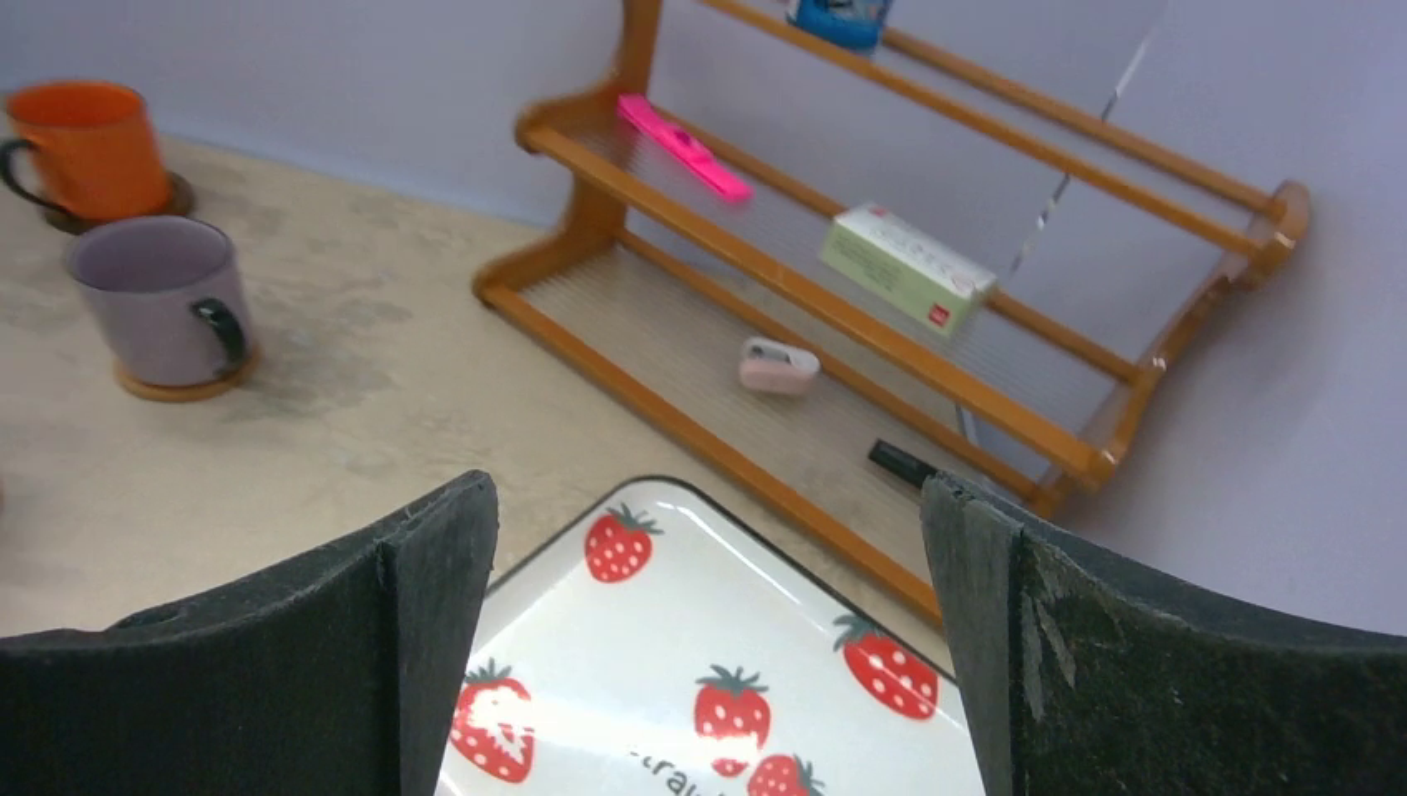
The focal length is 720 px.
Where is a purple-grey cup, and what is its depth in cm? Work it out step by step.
Location: (153, 272)
Edge pixels: (140, 217), (181, 385)
Apparent size = √((181 − 140)² + (385 − 217)²) = 173 px
Real size ≈ 11.6 cm
Distance from the camera = focal length × real size ÷ apparent size = 720 × 11.6 ÷ 173 = 48.3 cm
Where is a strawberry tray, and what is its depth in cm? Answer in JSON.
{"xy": [676, 672], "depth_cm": 43.7}
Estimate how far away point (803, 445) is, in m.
0.601
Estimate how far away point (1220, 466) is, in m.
0.420
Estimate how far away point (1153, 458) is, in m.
0.479
